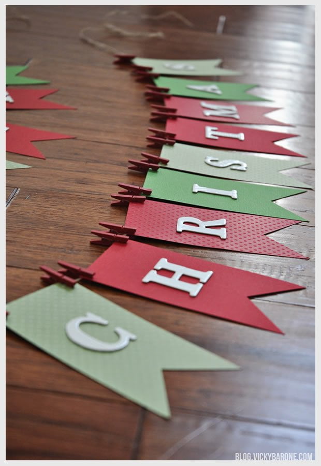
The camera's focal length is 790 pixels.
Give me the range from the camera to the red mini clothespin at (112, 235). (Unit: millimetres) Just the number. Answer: 528
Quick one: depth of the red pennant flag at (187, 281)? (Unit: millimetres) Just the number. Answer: 504
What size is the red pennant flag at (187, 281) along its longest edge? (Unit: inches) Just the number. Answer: 5.2
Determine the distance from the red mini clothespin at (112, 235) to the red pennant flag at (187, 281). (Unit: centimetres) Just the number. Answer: 6.2
